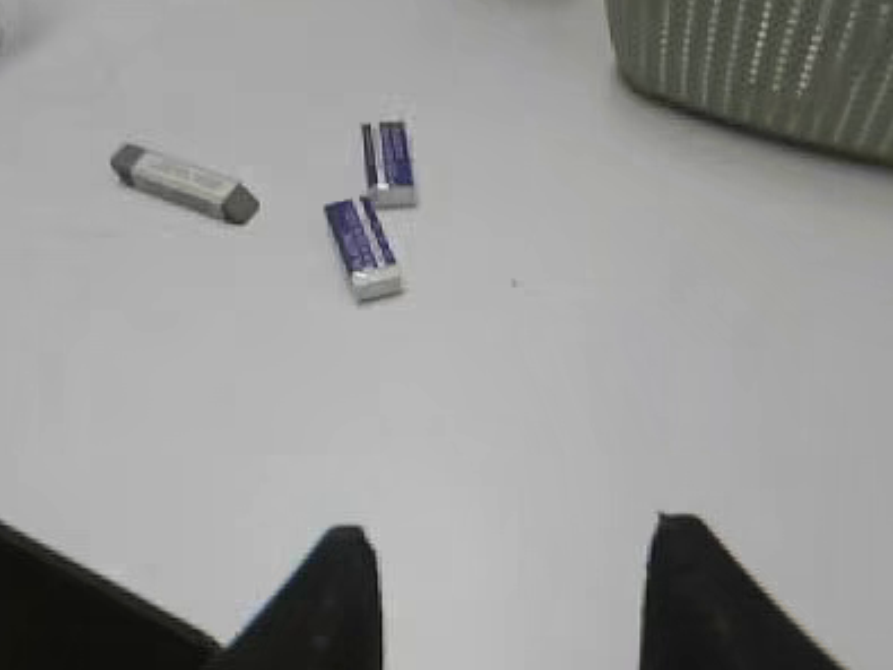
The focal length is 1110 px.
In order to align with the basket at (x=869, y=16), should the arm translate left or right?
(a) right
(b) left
(a) right
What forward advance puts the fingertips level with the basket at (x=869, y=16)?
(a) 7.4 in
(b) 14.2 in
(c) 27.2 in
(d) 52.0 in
(b) 14.2 in
